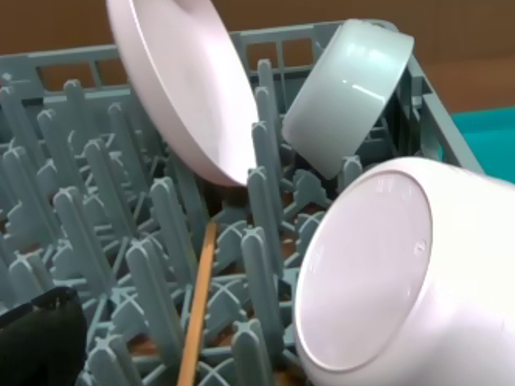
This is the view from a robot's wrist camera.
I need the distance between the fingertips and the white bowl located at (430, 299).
2.9 inches
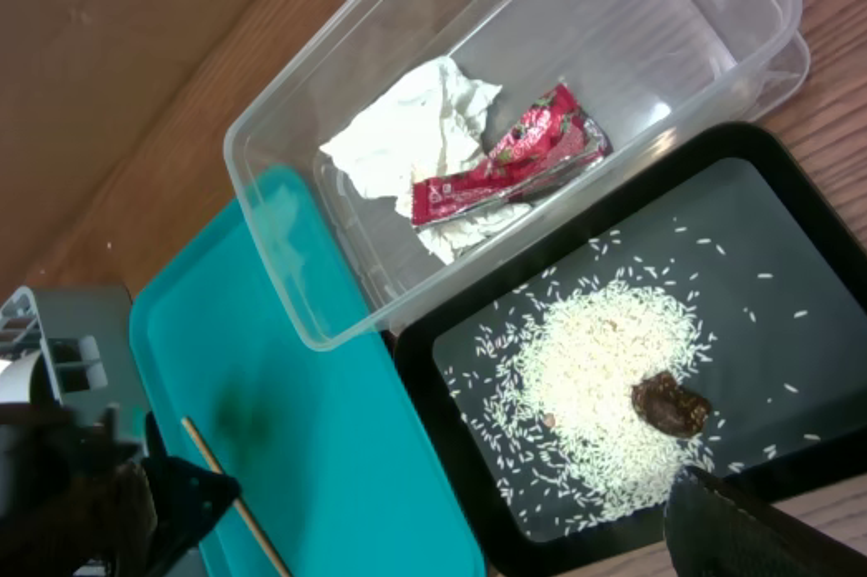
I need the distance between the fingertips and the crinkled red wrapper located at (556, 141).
12.0 inches
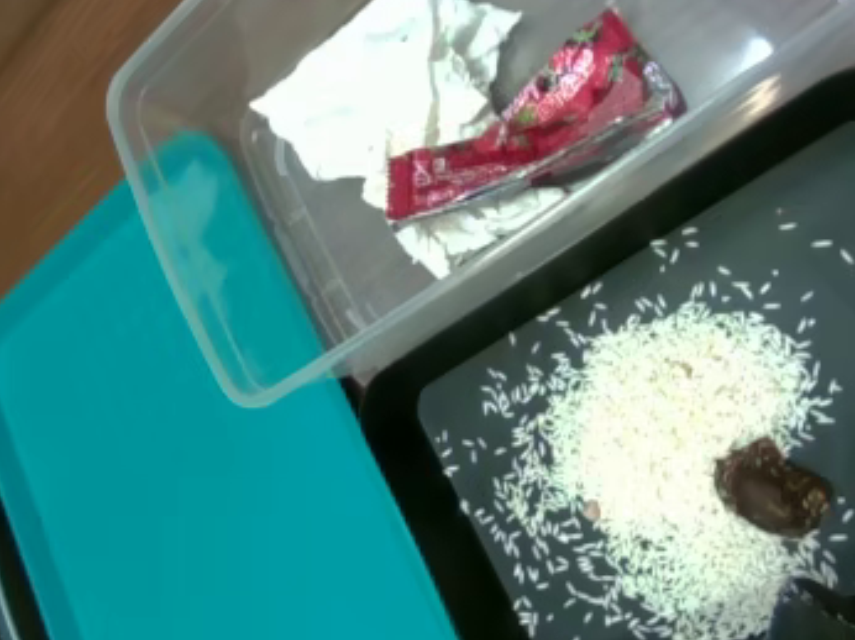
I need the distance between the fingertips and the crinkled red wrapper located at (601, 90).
12.1 inches
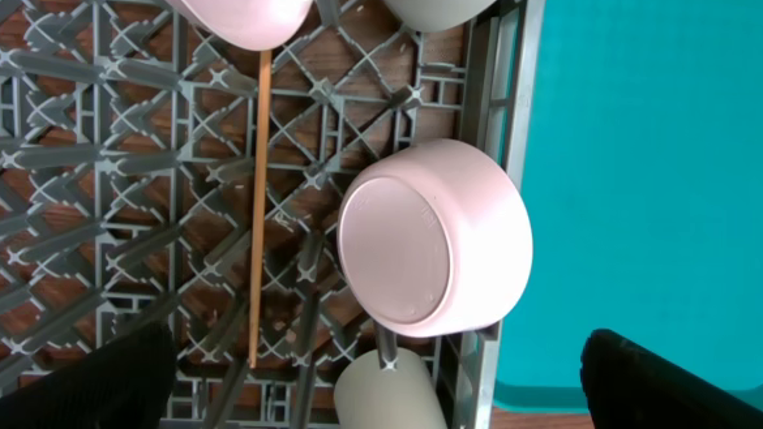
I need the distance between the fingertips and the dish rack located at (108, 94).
11.3 inches
